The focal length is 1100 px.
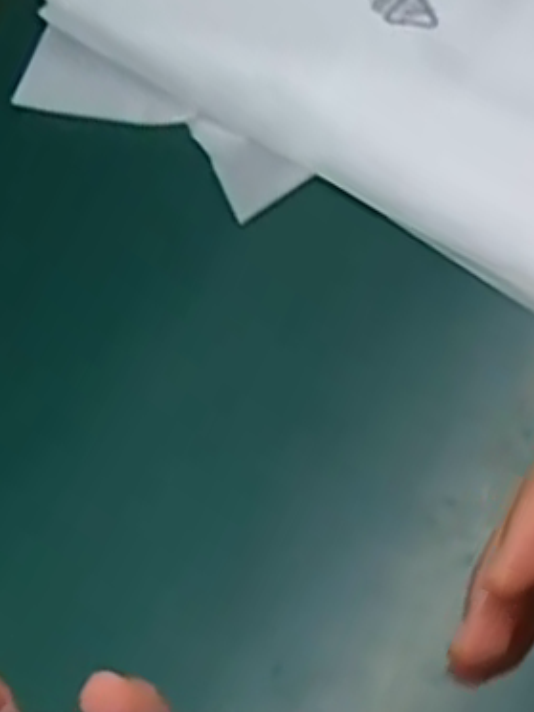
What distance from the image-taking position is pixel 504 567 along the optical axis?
228 mm

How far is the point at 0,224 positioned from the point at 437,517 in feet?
0.829

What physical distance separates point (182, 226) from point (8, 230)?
0.087 metres

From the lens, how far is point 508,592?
228 millimetres

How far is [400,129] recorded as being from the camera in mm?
508

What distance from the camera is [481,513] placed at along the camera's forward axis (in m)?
0.412

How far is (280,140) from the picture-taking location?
0.508 meters

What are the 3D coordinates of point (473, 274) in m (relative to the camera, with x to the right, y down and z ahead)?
(0.088, -0.034, 0.464)

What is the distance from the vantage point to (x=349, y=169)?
19.41 inches

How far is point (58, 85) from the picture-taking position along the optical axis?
540 millimetres

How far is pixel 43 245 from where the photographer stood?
52.9 cm

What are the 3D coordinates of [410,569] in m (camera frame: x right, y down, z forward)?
(0.054, 0.080, 0.408)

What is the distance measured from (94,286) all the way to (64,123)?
2.96 inches

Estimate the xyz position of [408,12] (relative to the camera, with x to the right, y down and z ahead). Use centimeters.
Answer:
(6.7, -16.0, 52.4)

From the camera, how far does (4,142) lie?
52.8 centimetres

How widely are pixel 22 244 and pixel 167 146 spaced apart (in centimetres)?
8.3
